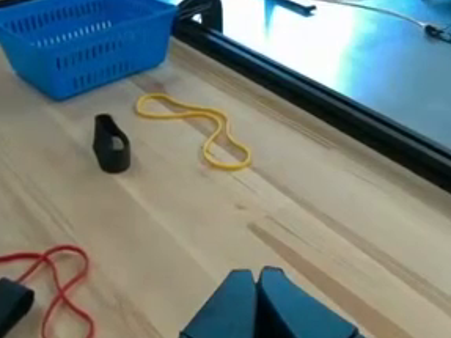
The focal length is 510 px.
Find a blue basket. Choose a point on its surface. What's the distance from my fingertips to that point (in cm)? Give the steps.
Where the fingertips would meet: at (260, 289), depth ≈ 10.9 cm
Blue basket: at (84, 38), depth ≈ 43.7 cm
Forward = object depth − fingertip depth = 43.7 − 10.9 = 32.8 cm
Right of the fingertips ≈ -11.9 cm
Down from the fingertips ≈ -15.9 cm
Total distance = √(forward² + right² + down²) = √(32.8² + (-11.9)² + (-15.9)²) = 38.3 cm
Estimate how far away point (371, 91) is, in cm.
225.9
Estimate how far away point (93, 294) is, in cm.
28.9
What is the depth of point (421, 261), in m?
0.311
